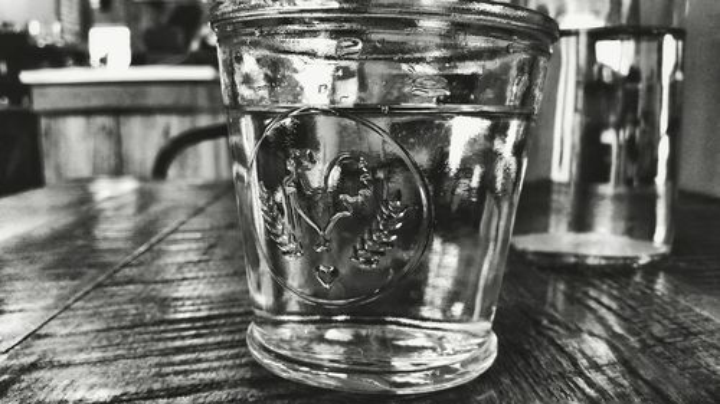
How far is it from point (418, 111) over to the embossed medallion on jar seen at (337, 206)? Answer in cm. 3 centimeters
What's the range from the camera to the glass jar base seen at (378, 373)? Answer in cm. 27 centimeters
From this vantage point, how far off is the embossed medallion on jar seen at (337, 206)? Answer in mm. 272 millimeters
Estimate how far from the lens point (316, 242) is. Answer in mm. 275 millimeters
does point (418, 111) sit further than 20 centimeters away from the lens Yes
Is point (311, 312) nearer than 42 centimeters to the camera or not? Yes
